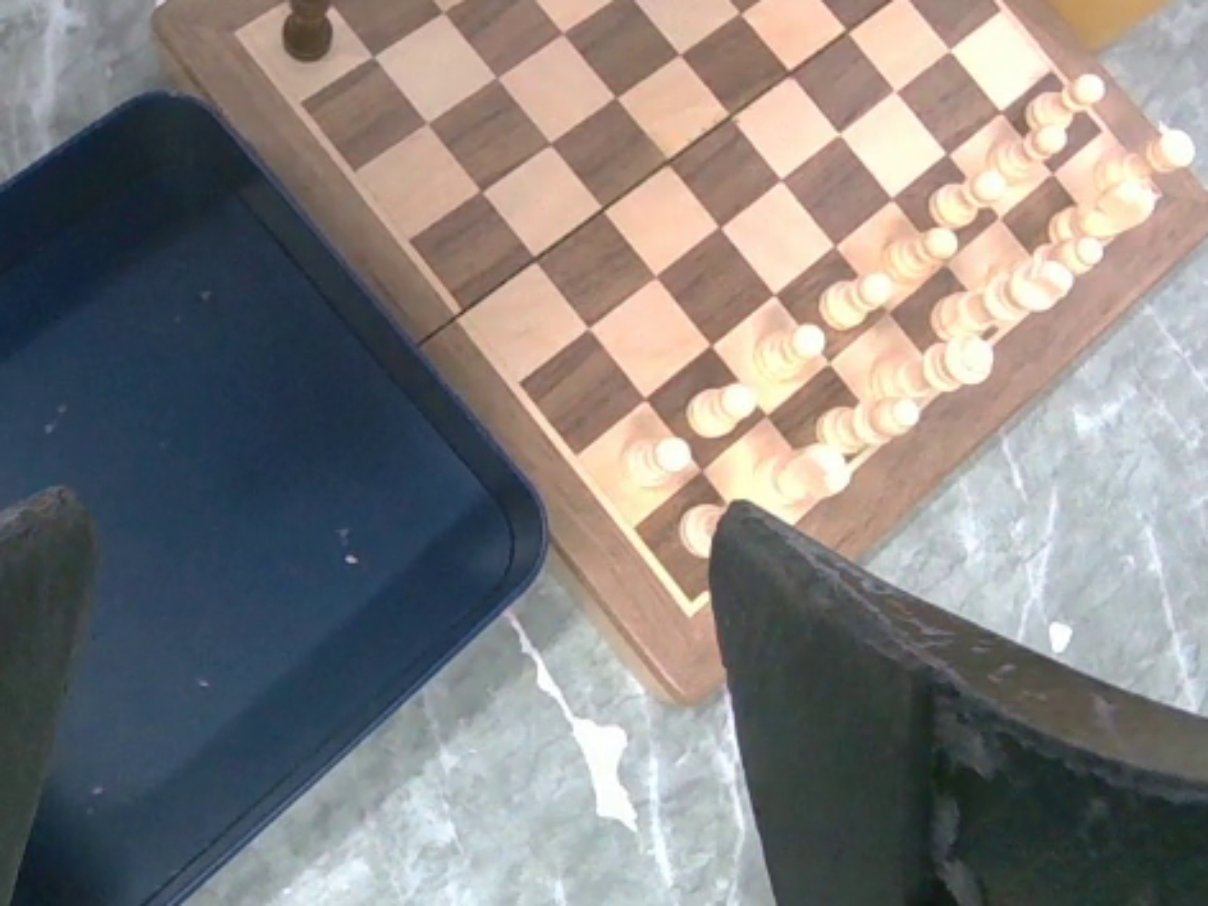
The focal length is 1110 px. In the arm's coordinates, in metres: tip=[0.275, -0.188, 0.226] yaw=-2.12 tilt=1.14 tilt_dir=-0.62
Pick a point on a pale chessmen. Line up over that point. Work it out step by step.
Pale chessmen: pixel (720, 405)
Where the gripper would land: (314, 597)
Error right in the image ≈ 0.129 m
Error up in the image ≈ 0.064 m
Image right, in the arm's axes = (cos(yaw), sin(yaw)) = (cos(-2.12), sin(-2.12)) = (-0.522, -0.853)
Image up, in the arm's axes = (-sin(yaw), cos(yaw)) = (0.853, -0.522)
Move = error right × image right + error up × image up = 0.129 × (-0.522, -0.853) + 0.064 × (0.853, -0.522) = (-0.013, -0.143) m
New position = tip + move = (0.275, -0.188) + (-0.013, -0.143) = (0.262, -0.331) m
Distance to move = √((-0.013)² + (-0.143)²) = 0.144 m
Lined up already (within 0.02 m)? 0.144 ≥ 0.02, so no
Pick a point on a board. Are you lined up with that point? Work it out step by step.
Board: pixel (600, 149)
Where the gripper would land: (314, 597)
Error right in the image ≈ 0.091 m
Error up in the image ≈ 0.153 m
Image right, in the arm's axes = (cos(yaw), sin(yaw)) = (cos(-2.12), sin(-2.12)) = (-0.522, -0.853)
Image up, in the arm's axes = (-sin(yaw), cos(yaw)) = (0.853, -0.522)
Move = error right × image right + error up × image up = 0.091 × (-0.522, -0.853) + 0.153 × (0.853, -0.522) = (0.083, -0.157) m
New position = tip + move = (0.275, -0.188) + (0.083, -0.157) = (0.358, -0.345) m
Distance to move = √(0.083² + (-0.157)²) = 0.178 m
Lined up (within 0.02 m)? 0.178 ≥ 0.02, so no
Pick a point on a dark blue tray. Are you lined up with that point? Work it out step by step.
Dark blue tray: pixel (124, 341)
Where the gripper would land: (314, 597)
Error right in the image ≈ -0.065 m
Error up in the image ≈ 0.082 m
Image right, in the arm's axes = (cos(yaw), sin(yaw)) = (cos(-2.12), sin(-2.12)) = (-0.522, -0.853)
Image up, in the arm's axes = (-sin(yaw), cos(yaw)) = (0.853, -0.522)
Move = error right × image right + error up × image up = -0.065 × (-0.522, -0.853) + 0.082 × (0.853, -0.522) = (0.104, 0.013) m
New position = tip + move = (0.275, -0.188) + (0.104, 0.013) = (0.379, -0.175) m
Distance to move = √(0.104² + 0.013²) = 0.105 m
Lined up (within 0.02 m)? 0.105 ≥ 0.02, so no
